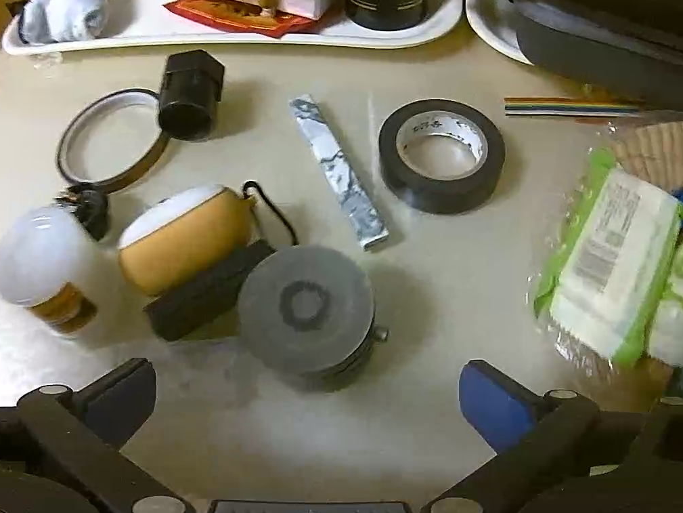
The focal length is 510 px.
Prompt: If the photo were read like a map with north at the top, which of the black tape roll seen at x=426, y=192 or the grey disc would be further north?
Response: the black tape roll

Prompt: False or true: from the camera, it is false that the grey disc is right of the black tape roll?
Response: true

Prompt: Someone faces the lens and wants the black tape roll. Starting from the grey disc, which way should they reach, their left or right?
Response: left

